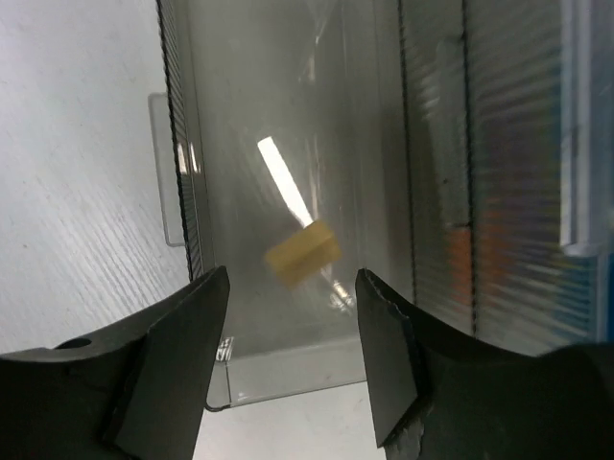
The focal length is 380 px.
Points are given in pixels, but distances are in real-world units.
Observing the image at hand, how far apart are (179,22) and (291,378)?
0.23 metres

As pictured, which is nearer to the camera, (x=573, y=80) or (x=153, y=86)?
(x=573, y=80)

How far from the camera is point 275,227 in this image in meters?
0.23

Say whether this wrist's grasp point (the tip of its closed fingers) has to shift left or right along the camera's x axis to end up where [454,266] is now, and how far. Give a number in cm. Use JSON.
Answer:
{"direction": "right", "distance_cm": 6.6}

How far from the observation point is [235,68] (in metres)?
0.22

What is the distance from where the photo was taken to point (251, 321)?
239mm

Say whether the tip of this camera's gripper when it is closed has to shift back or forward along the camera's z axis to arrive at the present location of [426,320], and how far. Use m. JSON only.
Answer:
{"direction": "back", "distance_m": 0.057}

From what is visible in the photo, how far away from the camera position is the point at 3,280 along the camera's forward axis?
0.21 metres

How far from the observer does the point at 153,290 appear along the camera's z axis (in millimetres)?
225

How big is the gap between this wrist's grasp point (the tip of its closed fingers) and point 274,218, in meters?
0.09

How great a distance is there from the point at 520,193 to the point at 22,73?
0.803ft

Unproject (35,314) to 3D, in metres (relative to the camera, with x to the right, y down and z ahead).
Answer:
(-0.156, 0.045, 0.213)

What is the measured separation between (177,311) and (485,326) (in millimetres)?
106

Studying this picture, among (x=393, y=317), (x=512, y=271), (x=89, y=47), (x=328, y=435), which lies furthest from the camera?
(x=328, y=435)

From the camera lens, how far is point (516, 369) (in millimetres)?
42

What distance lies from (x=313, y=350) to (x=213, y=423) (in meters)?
0.08

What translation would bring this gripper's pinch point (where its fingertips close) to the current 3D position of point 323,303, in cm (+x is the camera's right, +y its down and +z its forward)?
(1.7, 2.8, 9.8)

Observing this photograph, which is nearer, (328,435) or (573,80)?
(573,80)

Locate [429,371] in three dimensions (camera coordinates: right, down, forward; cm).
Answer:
(2.1, 2.3, 6.4)

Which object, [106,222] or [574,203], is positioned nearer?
[574,203]

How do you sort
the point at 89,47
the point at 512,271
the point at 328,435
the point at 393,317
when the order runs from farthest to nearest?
the point at 328,435
the point at 89,47
the point at 512,271
the point at 393,317

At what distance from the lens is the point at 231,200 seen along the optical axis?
0.748 feet

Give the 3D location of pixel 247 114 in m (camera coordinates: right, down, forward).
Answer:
(-0.036, -0.072, 0.224)

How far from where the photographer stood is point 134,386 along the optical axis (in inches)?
2.78

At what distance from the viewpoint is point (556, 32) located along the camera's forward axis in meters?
0.10

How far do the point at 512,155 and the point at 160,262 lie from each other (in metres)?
0.19

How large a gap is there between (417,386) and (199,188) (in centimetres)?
18.5
